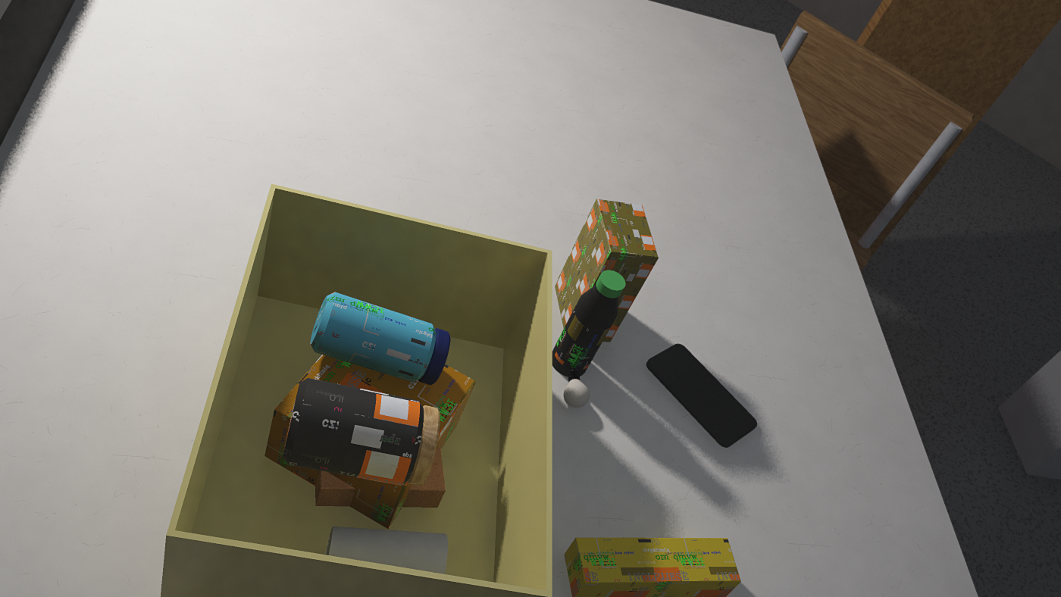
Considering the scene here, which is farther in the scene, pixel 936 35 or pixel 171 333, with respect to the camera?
pixel 936 35

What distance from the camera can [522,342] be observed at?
108.6cm

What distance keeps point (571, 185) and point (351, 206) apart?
1.590 feet

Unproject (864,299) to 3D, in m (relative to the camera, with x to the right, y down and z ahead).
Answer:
(0.494, 0.002, 1.464)

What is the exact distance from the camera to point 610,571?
980 mm

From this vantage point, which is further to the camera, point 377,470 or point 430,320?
point 430,320

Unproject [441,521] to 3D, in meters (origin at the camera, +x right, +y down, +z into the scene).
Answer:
(-0.090, 0.225, 0.999)

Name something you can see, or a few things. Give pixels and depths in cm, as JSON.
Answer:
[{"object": "bulb", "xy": [575, 391], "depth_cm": 113.5}, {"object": "box", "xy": [608, 249], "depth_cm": 112.3}]

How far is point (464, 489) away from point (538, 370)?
0.512 ft

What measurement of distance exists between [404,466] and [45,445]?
35.0 centimetres

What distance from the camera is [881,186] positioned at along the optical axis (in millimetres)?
2217

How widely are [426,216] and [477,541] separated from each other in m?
0.47

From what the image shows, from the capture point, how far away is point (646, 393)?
1205 millimetres

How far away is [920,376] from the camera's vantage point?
278.5 cm

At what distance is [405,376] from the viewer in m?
0.97

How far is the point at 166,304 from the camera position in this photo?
1.08 meters

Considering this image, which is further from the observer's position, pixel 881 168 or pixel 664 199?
pixel 881 168

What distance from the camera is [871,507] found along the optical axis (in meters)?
1.20
